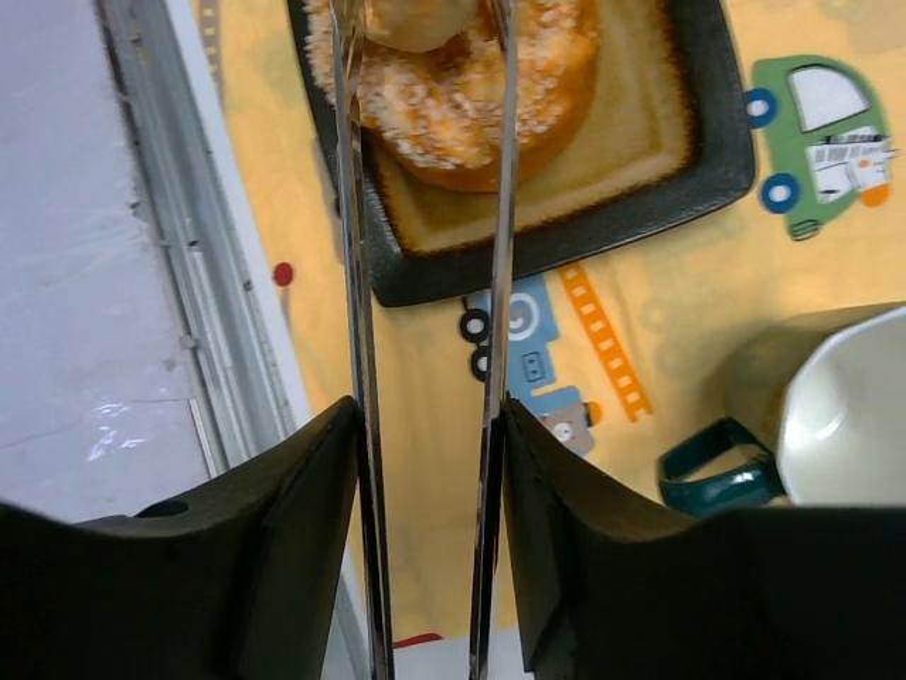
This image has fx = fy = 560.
The gap between the jaw tips and the bread at (432, 105) is about 13 cm.
